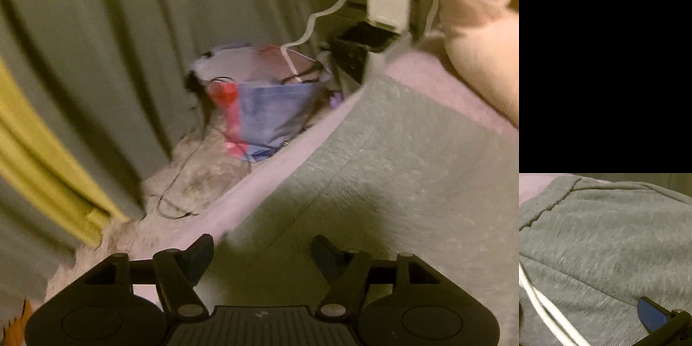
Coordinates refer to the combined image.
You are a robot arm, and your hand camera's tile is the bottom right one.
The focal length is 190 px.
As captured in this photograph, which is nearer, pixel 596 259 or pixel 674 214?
pixel 596 259

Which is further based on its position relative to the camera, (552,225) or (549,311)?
(552,225)

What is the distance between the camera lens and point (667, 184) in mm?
959

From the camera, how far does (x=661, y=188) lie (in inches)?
12.38

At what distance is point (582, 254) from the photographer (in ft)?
0.570

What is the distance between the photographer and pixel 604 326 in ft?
0.391

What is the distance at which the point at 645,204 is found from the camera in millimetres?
274

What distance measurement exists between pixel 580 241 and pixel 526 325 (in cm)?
10.1

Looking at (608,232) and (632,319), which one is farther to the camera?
(608,232)

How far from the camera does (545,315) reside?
12.1 centimetres

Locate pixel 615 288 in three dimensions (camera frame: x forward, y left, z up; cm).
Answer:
(14.5, -0.8, -2.2)

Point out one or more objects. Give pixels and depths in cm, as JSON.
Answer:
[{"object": "white drawstring", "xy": [523, 278], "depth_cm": 14.3}]

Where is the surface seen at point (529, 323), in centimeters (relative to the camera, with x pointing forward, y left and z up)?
(11.7, 5.1, -4.5)

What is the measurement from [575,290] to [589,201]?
6.56 inches

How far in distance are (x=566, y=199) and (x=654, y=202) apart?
138 millimetres

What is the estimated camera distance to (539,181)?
360 mm

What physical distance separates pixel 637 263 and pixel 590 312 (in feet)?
0.214

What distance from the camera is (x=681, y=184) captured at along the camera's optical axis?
0.925 meters
